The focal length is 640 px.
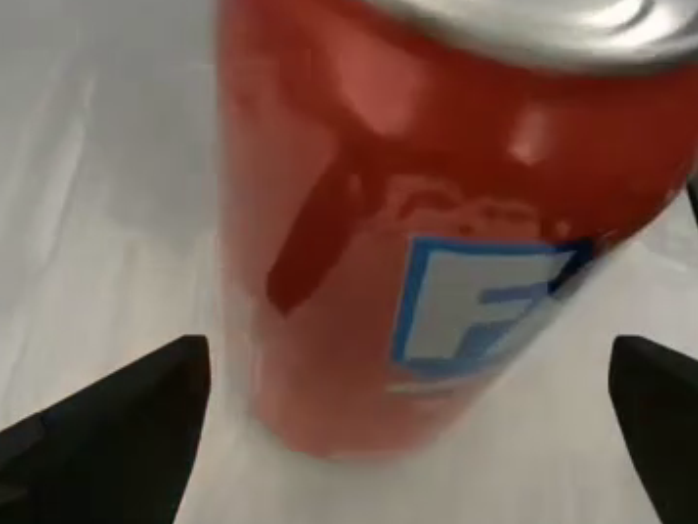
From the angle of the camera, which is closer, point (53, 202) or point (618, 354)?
point (618, 354)

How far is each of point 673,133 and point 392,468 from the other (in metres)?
0.12

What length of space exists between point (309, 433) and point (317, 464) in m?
0.03

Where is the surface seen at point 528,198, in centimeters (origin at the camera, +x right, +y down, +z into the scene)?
(1.8, -0.6, 6.2)

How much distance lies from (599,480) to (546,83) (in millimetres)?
136

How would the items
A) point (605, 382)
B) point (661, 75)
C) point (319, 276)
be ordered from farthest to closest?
point (605, 382) > point (319, 276) > point (661, 75)

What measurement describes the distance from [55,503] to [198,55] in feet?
0.61

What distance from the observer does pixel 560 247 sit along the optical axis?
0.07 m

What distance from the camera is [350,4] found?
60 mm

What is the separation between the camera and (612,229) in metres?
0.07

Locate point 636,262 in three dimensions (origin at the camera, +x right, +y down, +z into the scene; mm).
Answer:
(92, 0, 202)

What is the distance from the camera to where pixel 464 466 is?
161 mm

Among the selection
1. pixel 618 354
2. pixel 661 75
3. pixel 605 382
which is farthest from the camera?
pixel 605 382

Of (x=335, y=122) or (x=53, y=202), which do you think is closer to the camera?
(x=335, y=122)

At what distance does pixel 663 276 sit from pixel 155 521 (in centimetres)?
17.3

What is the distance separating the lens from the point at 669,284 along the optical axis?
0.20m

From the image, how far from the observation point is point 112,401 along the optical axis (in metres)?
0.08

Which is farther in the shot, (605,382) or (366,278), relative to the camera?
(605,382)

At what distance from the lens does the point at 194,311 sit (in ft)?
0.56

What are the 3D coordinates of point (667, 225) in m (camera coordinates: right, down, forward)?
(0.107, -0.012, 0.213)

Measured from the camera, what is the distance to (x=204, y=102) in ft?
0.69

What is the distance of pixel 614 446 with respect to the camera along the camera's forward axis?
0.17 metres

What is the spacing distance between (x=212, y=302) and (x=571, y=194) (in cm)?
12.7
